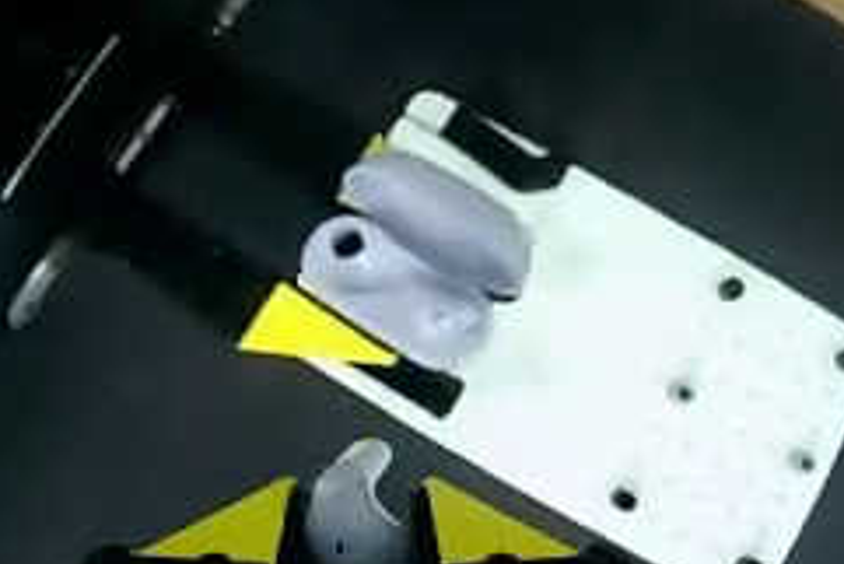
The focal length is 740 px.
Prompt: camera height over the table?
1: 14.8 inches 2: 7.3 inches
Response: 1

